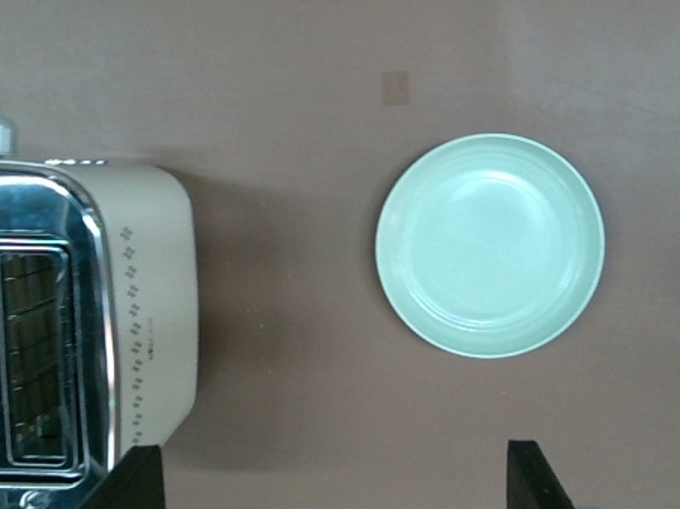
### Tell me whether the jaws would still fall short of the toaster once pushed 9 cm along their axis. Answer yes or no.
yes

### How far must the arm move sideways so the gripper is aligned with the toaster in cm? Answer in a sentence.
The off-center distance of the toaster from the gripper centerline is 22.7 cm to the left.

